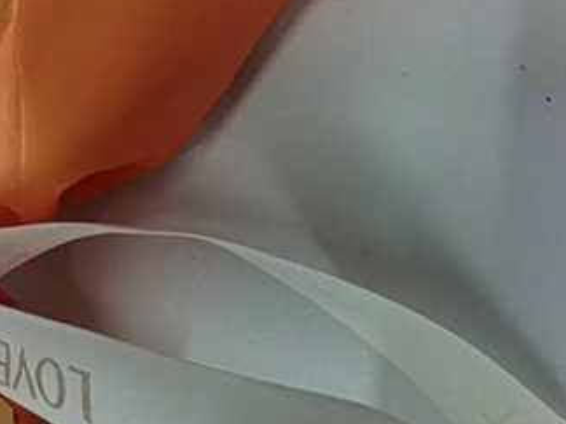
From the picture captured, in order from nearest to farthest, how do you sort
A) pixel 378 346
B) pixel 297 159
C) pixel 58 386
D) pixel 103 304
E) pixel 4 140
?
pixel 58 386
pixel 4 140
pixel 378 346
pixel 297 159
pixel 103 304

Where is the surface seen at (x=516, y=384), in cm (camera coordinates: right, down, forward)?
(6.5, 4.9, 15.6)

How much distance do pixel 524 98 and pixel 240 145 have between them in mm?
96

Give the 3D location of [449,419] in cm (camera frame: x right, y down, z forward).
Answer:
(4.7, 6.0, 16.2)

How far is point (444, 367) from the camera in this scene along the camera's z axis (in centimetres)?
16.4

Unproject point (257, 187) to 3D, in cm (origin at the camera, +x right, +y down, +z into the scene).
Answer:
(-0.8, -0.8, 20.1)

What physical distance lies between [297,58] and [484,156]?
2.89 inches

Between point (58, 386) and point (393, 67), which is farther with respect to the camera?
point (393, 67)

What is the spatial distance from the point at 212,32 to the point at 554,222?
11.3 centimetres

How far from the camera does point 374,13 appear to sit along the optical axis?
19.5 cm

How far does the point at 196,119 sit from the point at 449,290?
0.312 feet

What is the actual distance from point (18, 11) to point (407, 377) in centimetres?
14.7

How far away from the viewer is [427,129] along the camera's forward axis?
0.591ft

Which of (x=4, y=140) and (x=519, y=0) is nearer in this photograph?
(x=4, y=140)

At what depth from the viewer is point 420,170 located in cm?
17.9

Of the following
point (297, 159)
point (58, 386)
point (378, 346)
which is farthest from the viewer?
point (297, 159)

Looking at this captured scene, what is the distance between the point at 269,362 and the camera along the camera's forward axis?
0.186 meters

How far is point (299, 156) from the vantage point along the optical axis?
196 mm

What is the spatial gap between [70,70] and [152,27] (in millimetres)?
25

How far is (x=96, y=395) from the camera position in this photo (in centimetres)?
9.2

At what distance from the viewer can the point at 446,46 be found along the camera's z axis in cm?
18.2

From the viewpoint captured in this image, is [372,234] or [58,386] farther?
[372,234]

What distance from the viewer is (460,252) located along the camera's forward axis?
17.0cm
